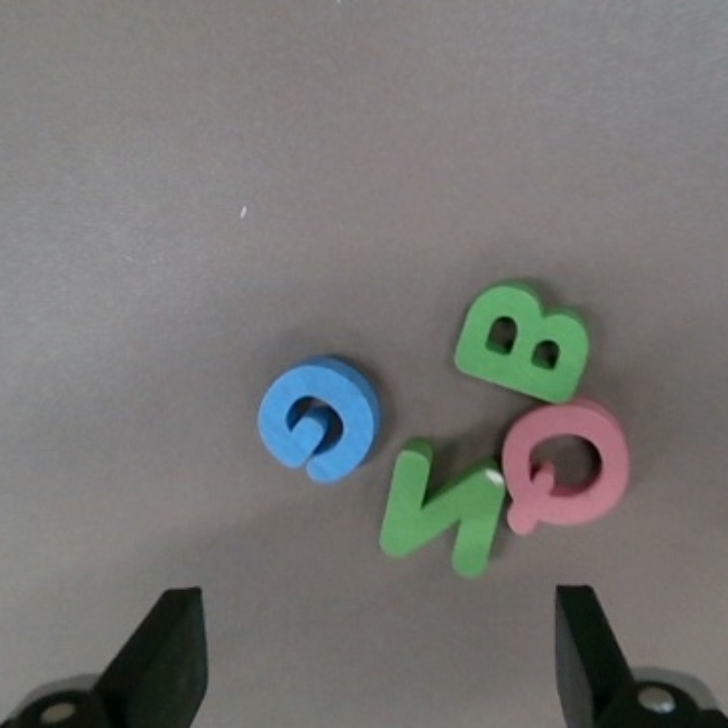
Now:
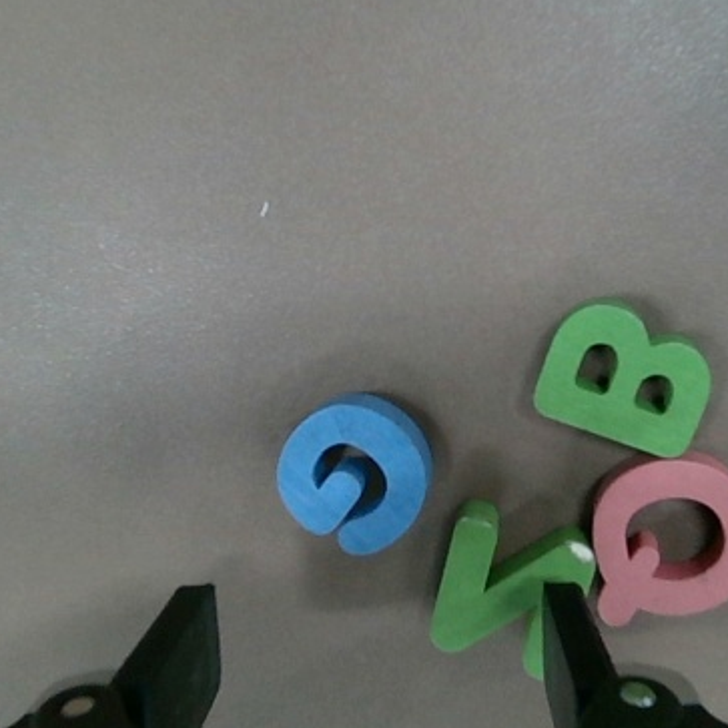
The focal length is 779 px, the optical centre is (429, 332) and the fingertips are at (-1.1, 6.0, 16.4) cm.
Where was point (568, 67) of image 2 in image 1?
[477, 100]
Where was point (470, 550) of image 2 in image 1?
[409, 477]
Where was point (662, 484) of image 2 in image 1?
[555, 423]
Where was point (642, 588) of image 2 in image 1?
[542, 504]
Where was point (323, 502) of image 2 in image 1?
[295, 442]
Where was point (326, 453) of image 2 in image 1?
[296, 404]
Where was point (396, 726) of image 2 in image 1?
[356, 618]
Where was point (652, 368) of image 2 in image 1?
[544, 334]
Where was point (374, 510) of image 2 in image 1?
[334, 447]
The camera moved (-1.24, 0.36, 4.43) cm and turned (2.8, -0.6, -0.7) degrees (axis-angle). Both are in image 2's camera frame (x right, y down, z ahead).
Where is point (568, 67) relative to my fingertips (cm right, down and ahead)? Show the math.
In image 1: (477, 100)
Lens distortion: small
Corrected for the turn = (477, 100) rotated by (-2.8, 0.6, 0.7) degrees = (487, 141)
Parallax in x = 487 - 568 = -81 px
Pixels from centre = 487 - 429 = 58 px
Depth = (focal length · move right - pixels from centre · move ahead) / parallax = (779 · (-1.24) - 58 · 4.43) / (-81) = (-965.96 - 256.94) / (-81) = -1222.9 / (-81) = 15.1 cm
Right of the camera = (x - centre x) · depth / focal length = (568 - 429) · 15.1 / 779 = 2.7 cm
Down from the camera = (y - centre y) · depth / focal length = (67 - 332) · 15.1 / 779 = -5.1 cm
From the fingertips = (right, down, depth) - fingertips = (2.7, -5.1, 15.1) - (-1.1, 6.0, 16.4) = (3.8, -11.1, -1.3) cm
Between the fingers? no
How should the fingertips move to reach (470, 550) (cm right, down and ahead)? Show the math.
In image 1: (409, 477)
Lens distortion: small
Corrected for the turn = (409, 477) rotated by (-2.8, 0.6, 0.7) degrees = (415, 517)
Parallax in x = 415 - 470 = -55 px
Pixels from centre = 415 - 429 = -14 px
Depth = (focal length · move right - pixels from centre · move ahead) / parallax = (779 · (-1.24) - (-14) · 4.43) / (-55) = (-965.96 - (-62.02)) / (-55) = -903.94 / (-55) = 16.4 cm
Right of the camera = (x - centre x) · depth / focal length = (470 - 429) · 16.4 / 779 = 0.9 cm
Down from the camera = (y - centre y) · depth / focal length = (550 - 332) · 16.4 / 779 = 4.6 cm
From the fingertips = (right, down, depth) - fingertips = (0.9, 4.6, 16.4) - (-1.1, 6.0, 16.4) = (2.0, -1.4, 0.0) cm
Between the fingers? maybe
